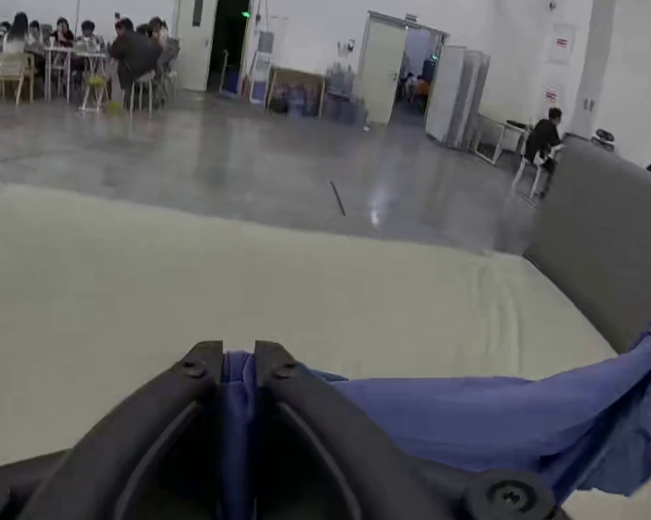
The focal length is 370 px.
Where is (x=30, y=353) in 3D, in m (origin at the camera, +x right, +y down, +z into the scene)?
(-0.506, 0.197, 0.513)

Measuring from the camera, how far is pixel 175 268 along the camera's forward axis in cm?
85.9

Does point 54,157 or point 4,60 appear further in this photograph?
point 4,60

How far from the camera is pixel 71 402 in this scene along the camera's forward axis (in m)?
0.480

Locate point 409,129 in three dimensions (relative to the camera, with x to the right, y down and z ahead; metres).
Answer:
(1.797, -2.585, 7.252)

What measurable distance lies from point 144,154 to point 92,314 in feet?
8.916

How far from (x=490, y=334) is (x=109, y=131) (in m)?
3.784

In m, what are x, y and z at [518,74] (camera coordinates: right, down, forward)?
(4.508, -3.758, 6.983)

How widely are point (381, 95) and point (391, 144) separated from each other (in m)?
1.797

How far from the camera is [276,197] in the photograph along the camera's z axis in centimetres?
274.9

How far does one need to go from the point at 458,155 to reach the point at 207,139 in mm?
4394

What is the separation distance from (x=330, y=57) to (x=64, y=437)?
7.090 metres

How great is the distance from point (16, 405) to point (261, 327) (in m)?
0.495

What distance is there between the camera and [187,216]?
1.102m

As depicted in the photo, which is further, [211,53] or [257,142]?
[211,53]

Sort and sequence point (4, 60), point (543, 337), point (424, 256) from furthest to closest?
point (4, 60) > point (424, 256) > point (543, 337)

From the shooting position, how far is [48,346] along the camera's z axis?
21.40 inches

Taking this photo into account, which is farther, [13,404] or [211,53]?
[211,53]

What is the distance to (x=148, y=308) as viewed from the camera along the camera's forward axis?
2.372 ft

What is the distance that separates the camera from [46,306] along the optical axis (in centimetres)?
61.4

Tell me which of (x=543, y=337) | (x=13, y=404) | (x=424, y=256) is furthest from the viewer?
(x=424, y=256)

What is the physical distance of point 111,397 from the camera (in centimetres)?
52.0

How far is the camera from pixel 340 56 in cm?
626.9
